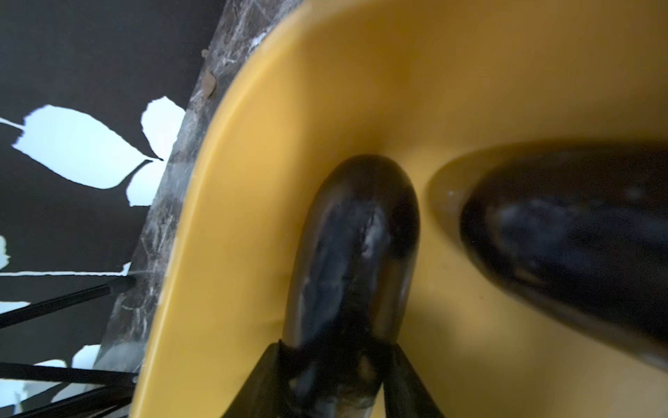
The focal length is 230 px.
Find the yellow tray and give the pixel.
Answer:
(253, 180)

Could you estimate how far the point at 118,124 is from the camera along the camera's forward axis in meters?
0.256

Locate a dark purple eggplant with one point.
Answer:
[355,245]

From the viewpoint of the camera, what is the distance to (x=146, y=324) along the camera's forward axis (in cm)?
26.6

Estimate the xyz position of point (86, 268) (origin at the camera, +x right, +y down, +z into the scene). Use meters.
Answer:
(-0.321, 0.065, 0.307)

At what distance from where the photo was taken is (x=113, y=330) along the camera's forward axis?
1.091 ft

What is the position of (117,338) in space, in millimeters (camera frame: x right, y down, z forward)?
(-291, 158, 319)

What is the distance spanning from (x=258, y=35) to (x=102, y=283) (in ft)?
1.223

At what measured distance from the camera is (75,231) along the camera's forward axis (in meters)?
0.279

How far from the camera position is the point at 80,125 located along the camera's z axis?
0.775ft

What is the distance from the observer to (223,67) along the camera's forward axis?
9.17 inches

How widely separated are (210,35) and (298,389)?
32.4 cm

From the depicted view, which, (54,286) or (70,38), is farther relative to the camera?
(54,286)

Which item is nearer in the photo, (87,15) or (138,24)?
(87,15)

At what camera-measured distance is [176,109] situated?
0.923 ft

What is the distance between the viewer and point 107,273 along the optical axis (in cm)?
32.7

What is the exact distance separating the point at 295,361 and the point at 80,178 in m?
0.331

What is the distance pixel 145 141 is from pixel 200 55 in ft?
0.379

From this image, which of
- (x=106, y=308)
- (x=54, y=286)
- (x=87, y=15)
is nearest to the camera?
(x=87, y=15)
